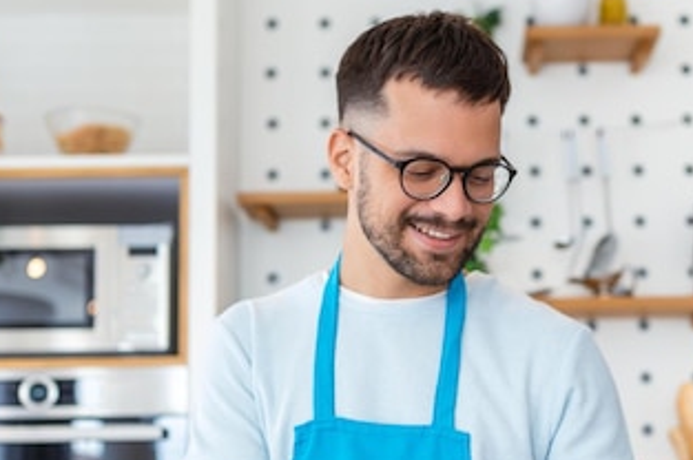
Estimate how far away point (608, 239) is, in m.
3.18
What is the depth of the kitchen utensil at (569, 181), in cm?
331.4
